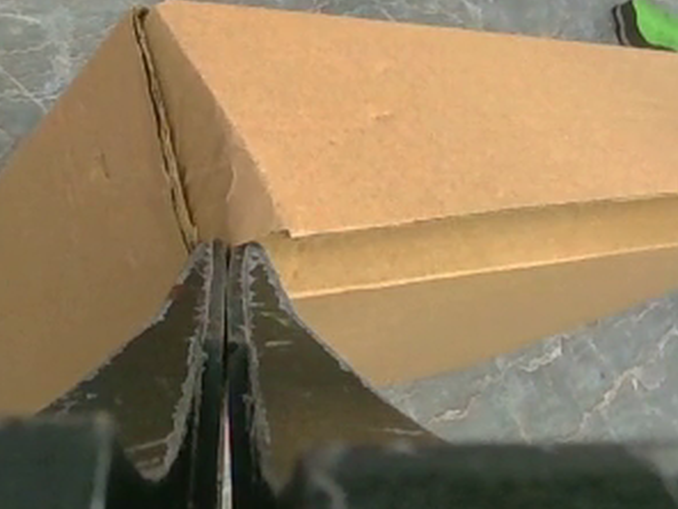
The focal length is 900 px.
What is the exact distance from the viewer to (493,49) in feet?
0.741

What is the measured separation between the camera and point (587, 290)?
0.260 metres

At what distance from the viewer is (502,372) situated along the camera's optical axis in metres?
0.469

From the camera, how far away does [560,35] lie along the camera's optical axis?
1.989ft

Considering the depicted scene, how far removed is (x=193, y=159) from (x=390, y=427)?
0.286 feet

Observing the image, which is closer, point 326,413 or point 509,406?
point 326,413

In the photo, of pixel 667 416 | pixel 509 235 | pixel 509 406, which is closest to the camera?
pixel 509 235

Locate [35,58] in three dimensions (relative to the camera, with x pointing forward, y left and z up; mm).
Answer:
(348, 123, 79)

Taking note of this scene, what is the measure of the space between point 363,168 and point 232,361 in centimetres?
6.8

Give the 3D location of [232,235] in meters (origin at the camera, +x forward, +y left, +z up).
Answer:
(0.149, 0.018, 0.003)

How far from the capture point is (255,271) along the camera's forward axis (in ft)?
0.422

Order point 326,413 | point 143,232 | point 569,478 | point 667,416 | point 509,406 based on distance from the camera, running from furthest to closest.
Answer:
point 667,416, point 509,406, point 143,232, point 326,413, point 569,478

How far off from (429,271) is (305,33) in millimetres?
55

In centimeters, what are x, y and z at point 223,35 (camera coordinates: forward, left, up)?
(16.8, 2.2, 4.2)

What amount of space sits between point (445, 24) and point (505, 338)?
0.918 feet

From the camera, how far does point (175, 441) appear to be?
0.075 metres

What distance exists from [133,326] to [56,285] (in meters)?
0.035

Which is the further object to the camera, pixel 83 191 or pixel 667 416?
pixel 667 416

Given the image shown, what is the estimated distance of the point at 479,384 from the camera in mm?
457

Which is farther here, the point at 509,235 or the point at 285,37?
the point at 509,235

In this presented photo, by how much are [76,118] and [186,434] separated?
0.399 feet

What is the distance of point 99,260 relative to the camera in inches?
7.20

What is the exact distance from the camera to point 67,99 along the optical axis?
18.6 centimetres
